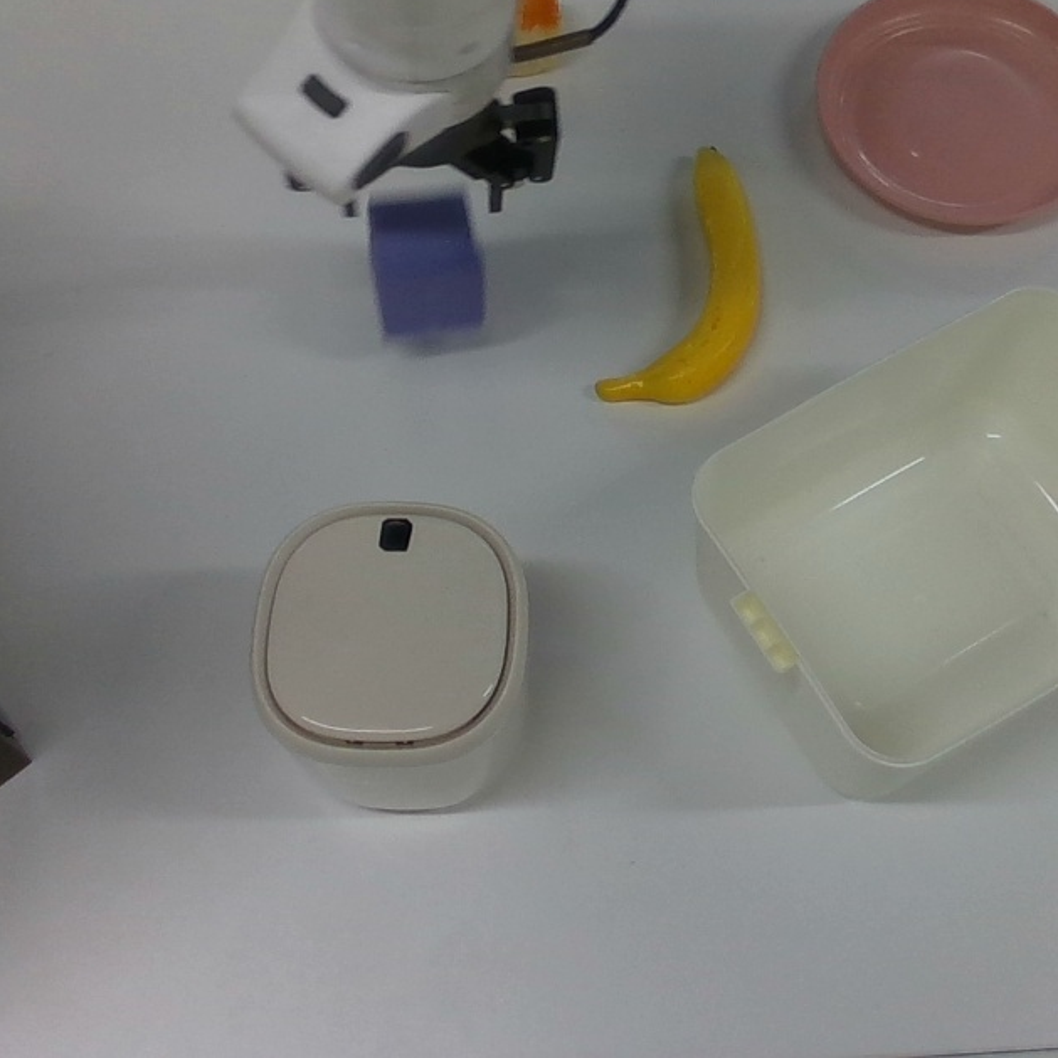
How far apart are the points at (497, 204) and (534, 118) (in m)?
0.092
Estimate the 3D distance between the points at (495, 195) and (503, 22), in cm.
21.0
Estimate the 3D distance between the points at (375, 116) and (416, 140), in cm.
2.9
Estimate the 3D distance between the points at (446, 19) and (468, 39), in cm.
3.2
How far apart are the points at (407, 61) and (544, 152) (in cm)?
17.2
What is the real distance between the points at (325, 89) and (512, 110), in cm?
14.3
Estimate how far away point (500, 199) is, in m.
0.848
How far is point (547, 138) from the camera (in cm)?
76.3
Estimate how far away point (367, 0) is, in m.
0.573
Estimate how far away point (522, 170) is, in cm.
81.4
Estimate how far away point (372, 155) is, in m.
0.640
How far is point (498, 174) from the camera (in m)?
0.802
